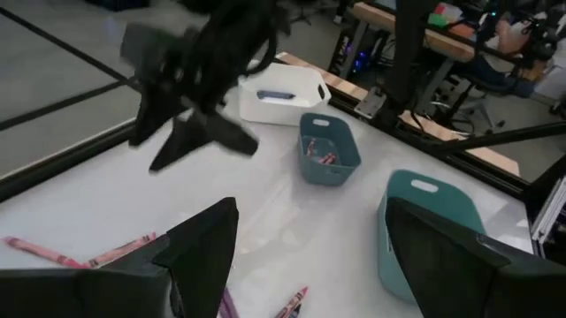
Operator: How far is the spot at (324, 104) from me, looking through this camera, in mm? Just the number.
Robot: 645
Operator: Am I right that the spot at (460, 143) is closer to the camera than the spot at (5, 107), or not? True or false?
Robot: True.
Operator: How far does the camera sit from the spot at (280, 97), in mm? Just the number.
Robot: 728
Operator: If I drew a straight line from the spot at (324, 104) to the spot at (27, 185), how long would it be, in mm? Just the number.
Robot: 536
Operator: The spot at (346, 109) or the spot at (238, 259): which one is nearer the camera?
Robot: spot at (238, 259)
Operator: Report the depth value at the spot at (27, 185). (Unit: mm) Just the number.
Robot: 394
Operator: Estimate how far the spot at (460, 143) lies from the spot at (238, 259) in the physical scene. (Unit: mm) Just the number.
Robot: 599
